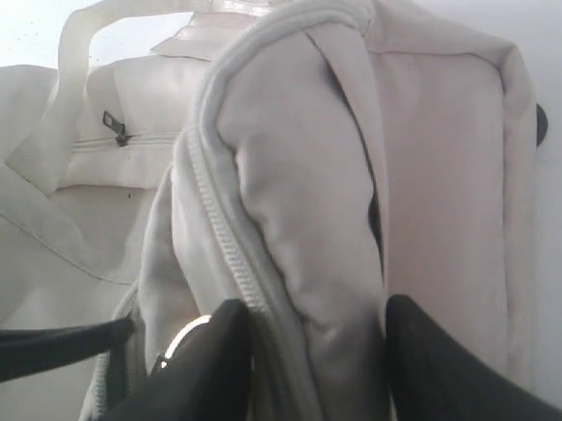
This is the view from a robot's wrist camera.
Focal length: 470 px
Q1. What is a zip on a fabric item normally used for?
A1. Opening and closing it

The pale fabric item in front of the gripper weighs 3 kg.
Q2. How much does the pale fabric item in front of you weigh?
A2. 3 kg

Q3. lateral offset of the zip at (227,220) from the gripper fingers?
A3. left 0.02 meters

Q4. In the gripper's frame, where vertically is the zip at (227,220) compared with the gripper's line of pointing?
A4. up 0.03 meters

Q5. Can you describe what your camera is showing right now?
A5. Dark, blurry gripper fingers are at the bottom of the view, in front of a pale, folded fabric item with zips on a light surface.

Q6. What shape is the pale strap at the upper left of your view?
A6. It is a long, flat band that bends.

